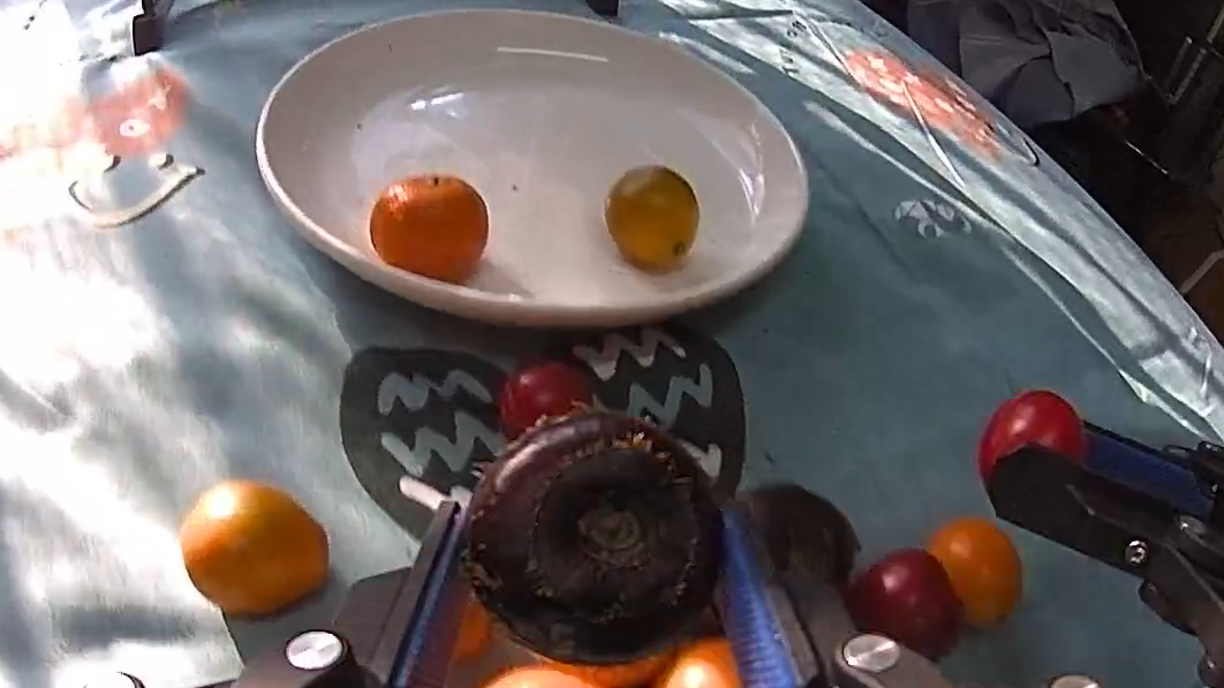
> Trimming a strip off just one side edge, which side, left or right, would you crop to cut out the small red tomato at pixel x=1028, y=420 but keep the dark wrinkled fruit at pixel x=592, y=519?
right
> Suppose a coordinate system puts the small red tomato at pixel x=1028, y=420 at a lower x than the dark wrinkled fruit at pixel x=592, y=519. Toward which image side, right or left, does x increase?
left
